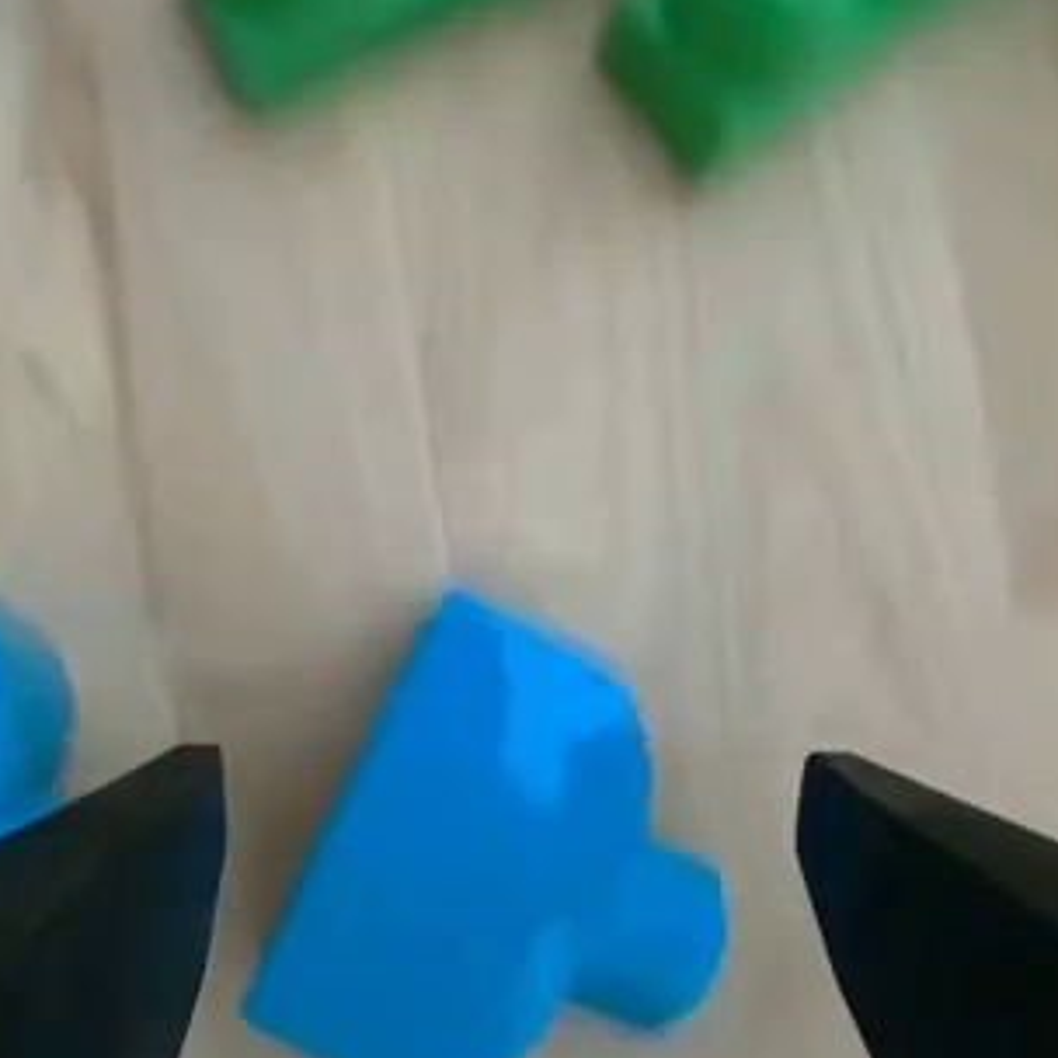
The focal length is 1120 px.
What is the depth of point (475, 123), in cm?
19.3
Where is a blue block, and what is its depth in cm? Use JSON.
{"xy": [495, 903], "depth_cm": 14.6}
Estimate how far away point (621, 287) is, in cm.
19.2
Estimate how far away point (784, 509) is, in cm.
19.0
